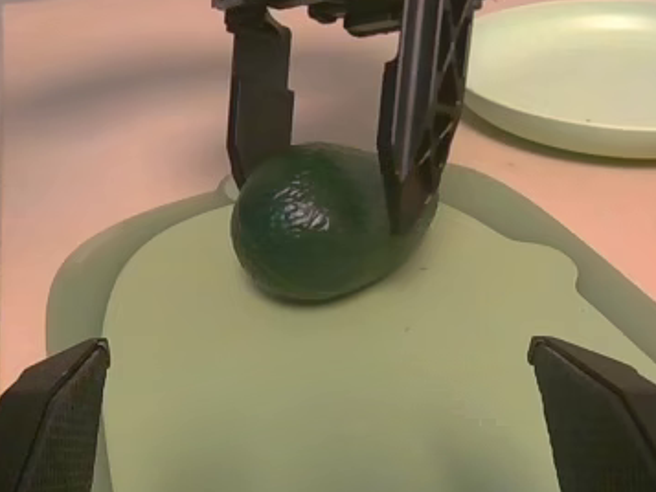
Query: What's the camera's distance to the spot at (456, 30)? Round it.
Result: It's roughly 24 cm from the lens.
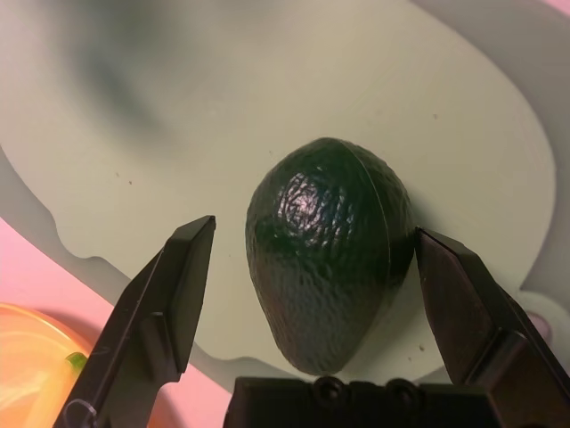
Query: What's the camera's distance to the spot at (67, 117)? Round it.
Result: It's roughly 20 cm from the lens.
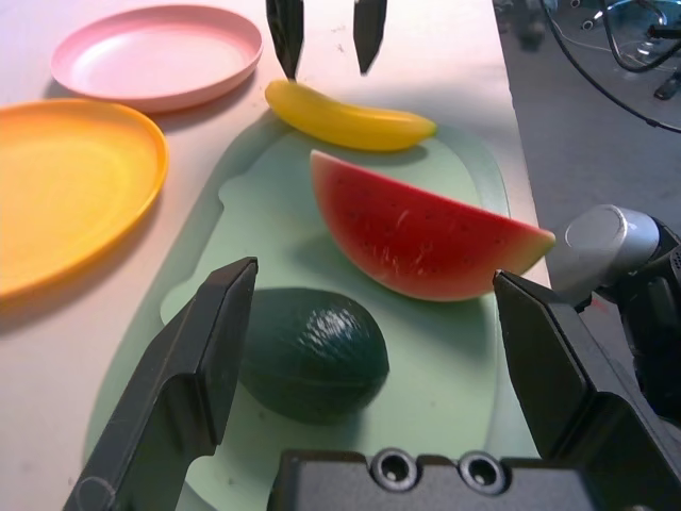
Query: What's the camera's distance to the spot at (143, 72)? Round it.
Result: It's roughly 41 cm from the lens.
